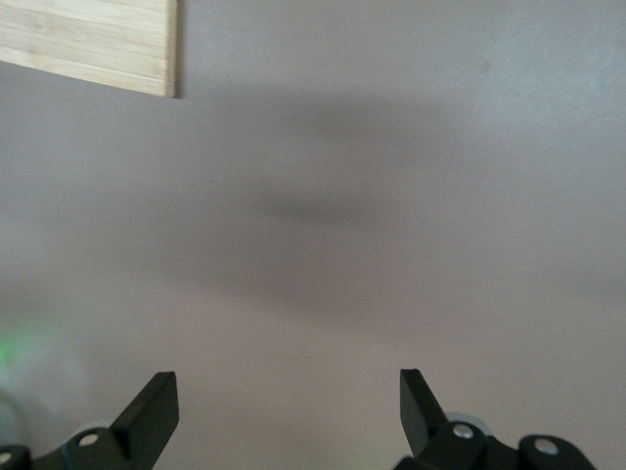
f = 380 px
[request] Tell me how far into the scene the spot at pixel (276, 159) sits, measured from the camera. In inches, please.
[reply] 16.5in
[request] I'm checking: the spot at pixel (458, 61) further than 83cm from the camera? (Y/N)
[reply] N
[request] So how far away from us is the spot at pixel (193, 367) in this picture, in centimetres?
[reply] 57.1cm
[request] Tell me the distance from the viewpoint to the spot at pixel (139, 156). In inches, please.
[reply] 18.5in
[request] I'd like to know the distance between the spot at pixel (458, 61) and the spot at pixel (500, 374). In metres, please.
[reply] 0.338m
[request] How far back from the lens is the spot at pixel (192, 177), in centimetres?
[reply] 45.8cm
